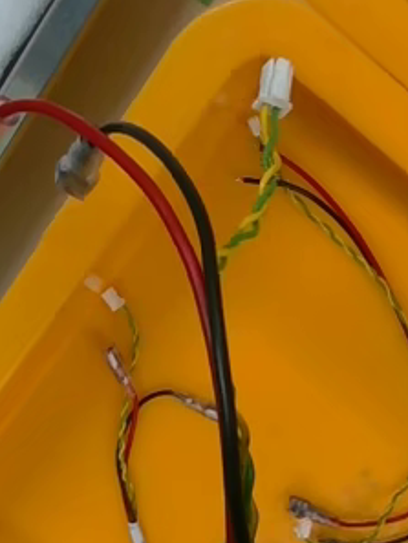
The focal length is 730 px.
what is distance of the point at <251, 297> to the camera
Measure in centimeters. 26.9 cm
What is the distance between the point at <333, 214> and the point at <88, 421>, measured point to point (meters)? 0.131 m
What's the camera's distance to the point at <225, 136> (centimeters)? 25.3 cm
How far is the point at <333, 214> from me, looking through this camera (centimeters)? 25.4 cm
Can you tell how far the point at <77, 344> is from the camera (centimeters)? 28.7 cm
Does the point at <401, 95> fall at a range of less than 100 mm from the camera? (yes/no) no
